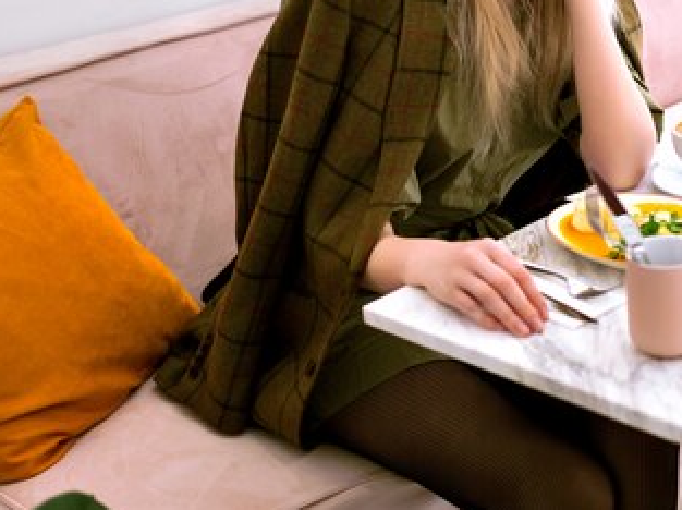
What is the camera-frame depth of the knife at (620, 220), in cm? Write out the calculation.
Edges: (595, 170), (638, 261)
Physical size parallel to the image plane ≈ 9.1 cm
Apparent size = √((638 - 595)² + (261 - 170)²) = 101 px
Focal length ≈ 1520 px
Distance from the camera = focal length · physical size / apparent size = 1520 · 9.1 / 101 = 137.0 cm
